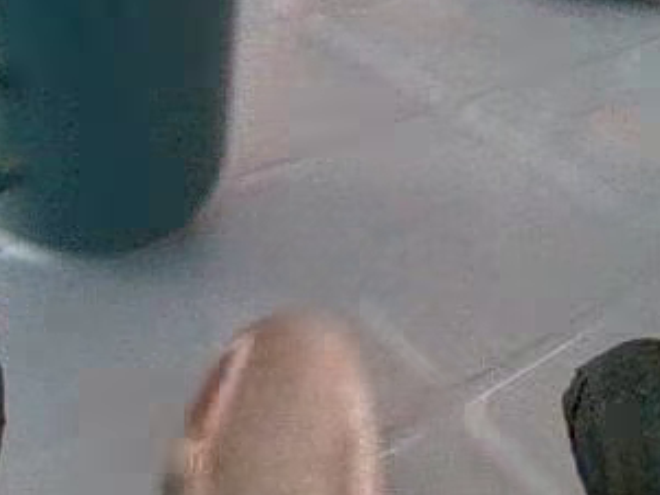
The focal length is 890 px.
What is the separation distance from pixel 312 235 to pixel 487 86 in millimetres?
141

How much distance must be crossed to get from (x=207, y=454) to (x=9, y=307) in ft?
0.234

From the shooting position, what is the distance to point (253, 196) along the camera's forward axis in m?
0.258

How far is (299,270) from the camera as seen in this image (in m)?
0.227

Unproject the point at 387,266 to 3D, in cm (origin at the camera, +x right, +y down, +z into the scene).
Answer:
(1.4, 0.5, 23.5)

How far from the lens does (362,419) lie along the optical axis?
6.54 inches

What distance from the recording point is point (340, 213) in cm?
25.5

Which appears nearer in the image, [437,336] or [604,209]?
[437,336]

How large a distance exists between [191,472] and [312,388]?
0.030 m

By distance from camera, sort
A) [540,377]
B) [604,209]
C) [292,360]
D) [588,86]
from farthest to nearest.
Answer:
1. [588,86]
2. [604,209]
3. [540,377]
4. [292,360]

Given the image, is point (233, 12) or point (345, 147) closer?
point (233, 12)

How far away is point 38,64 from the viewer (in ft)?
0.601

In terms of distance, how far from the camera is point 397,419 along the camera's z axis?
7.31 inches

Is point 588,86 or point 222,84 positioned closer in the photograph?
point 222,84

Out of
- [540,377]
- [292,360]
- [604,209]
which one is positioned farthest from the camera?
[604,209]

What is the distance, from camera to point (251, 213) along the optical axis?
0.249m

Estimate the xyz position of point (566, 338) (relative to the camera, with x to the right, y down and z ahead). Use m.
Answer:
(0.055, 0.022, 0.217)

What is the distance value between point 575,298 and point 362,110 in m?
0.119

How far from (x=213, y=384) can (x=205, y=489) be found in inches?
0.90

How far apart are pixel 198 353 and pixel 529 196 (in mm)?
128

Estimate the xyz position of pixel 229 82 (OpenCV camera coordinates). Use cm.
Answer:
(-2.5, -4.0, 22.1)

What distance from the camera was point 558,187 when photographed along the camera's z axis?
0.285 m

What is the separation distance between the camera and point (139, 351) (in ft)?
0.628
